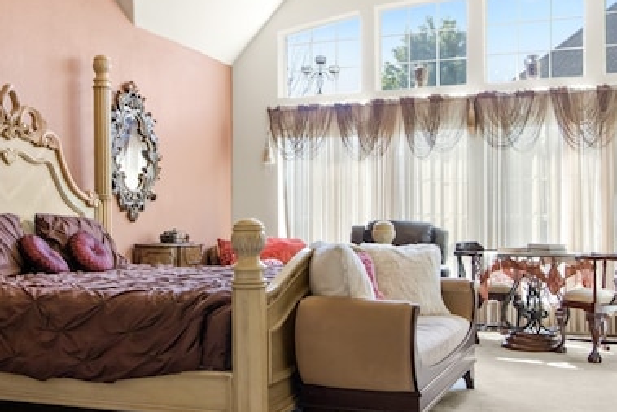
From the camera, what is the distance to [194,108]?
7207 mm

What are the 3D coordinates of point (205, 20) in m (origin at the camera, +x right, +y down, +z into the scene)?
(-0.98, -1.77, 6.96)

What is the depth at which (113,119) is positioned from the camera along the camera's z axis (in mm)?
5904

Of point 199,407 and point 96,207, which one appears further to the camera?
point 96,207

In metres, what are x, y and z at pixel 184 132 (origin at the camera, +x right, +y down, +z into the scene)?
(-1.19, -0.70, 7.04)

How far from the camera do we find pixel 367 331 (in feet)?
10.4

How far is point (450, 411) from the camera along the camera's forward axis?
3876 millimetres

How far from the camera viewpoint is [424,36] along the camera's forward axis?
7321 mm

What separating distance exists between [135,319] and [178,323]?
0.67ft

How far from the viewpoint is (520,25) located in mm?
6988

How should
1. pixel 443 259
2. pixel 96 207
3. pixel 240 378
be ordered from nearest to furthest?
pixel 240 378 < pixel 96 207 < pixel 443 259

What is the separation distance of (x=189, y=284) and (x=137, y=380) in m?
0.59

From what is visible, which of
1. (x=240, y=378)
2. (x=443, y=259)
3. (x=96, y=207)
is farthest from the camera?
(x=443, y=259)

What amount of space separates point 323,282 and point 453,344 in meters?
0.89

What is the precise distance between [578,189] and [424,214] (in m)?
1.43

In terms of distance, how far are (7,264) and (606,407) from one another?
11.1 ft

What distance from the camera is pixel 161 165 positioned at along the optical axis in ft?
21.8

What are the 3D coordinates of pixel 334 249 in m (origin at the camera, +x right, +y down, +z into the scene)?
(0.12, 0.20, 3.33)

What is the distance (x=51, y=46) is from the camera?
209 inches

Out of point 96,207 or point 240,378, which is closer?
point 240,378

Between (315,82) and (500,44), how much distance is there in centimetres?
191

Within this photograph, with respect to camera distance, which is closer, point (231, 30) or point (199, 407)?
point (199, 407)

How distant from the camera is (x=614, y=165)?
6.47 metres
